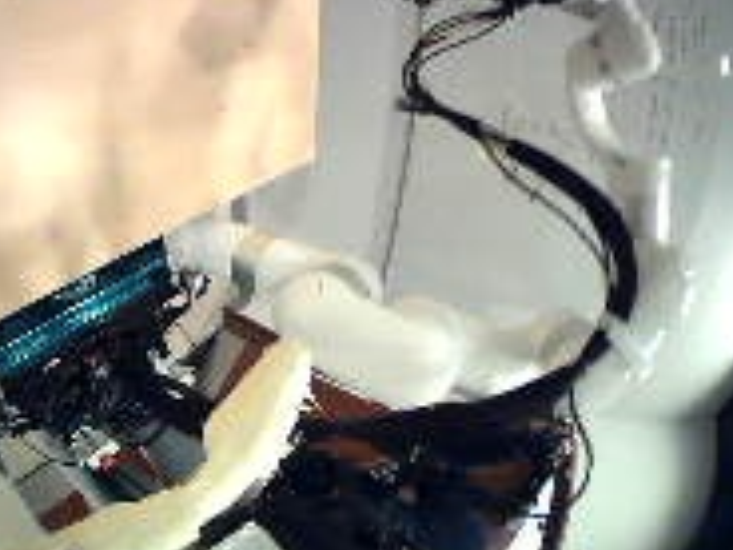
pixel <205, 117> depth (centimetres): 33.8
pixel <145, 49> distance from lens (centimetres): 20.5
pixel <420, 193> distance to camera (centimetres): 116.3
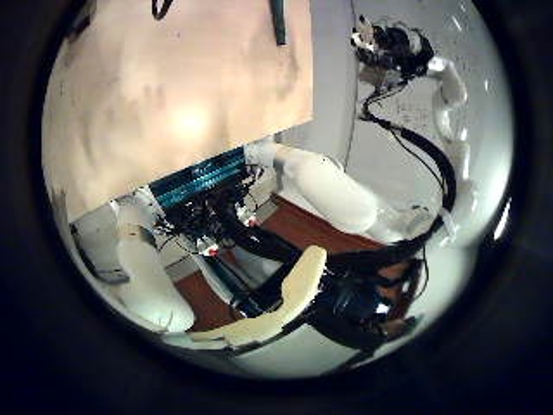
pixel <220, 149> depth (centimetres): 34.2
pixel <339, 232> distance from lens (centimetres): 115.0
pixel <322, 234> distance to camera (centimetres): 118.4
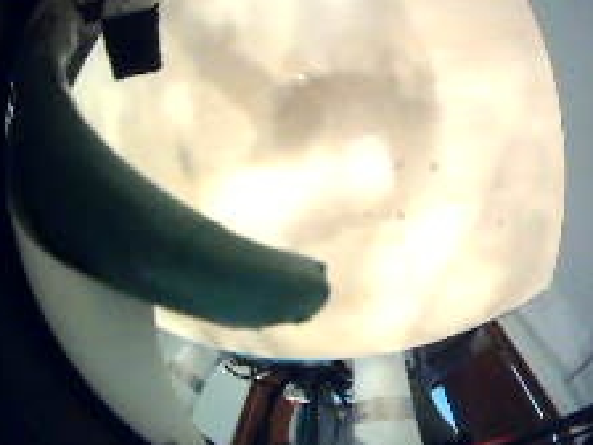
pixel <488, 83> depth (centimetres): 10.5
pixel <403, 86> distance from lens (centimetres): 14.1
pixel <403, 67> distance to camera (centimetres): 13.3
